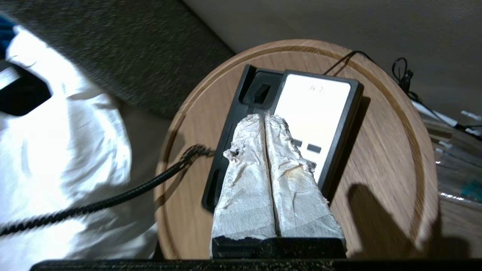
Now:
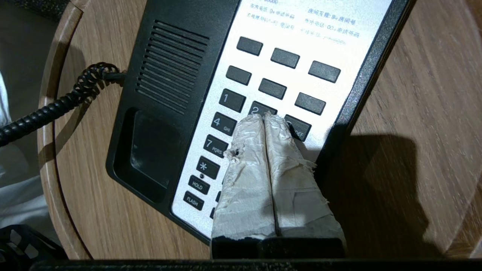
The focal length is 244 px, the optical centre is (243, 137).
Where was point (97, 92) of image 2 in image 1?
[192, 161]
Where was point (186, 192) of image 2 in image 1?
hidden
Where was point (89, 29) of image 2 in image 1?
[189, 125]
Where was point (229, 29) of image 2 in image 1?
hidden
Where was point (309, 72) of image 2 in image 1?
[307, 149]
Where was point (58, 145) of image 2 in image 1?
[167, 195]
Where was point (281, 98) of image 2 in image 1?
hidden
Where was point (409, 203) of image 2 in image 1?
[379, 221]
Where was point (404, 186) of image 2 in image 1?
[375, 211]
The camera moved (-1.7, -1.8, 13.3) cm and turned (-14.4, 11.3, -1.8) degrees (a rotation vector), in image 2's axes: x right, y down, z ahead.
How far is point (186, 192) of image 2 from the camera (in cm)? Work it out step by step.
Match in image 1: hidden, so can't triangulate
Estimated depth ~ 16.3 cm
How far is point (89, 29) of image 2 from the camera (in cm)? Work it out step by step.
Match in image 1: (189, 125)
Lens distortion: small
Without the rotation = (189, 125) rotated by (14.4, -11.3, 1.8) degrees = (133, 55)
Parallax in x = 133 - 89 = 44 px
Pixels from centre = 133 - 243 = -110 px
Depth = (focal length * move right - pixels from centre * move ahead) / parallax = (244 * (-1.7) - (-110) * 13.3) / 44 = (-414.8 - (-1463)) / 44 = 1048.2 / 44 = 23.8 cm
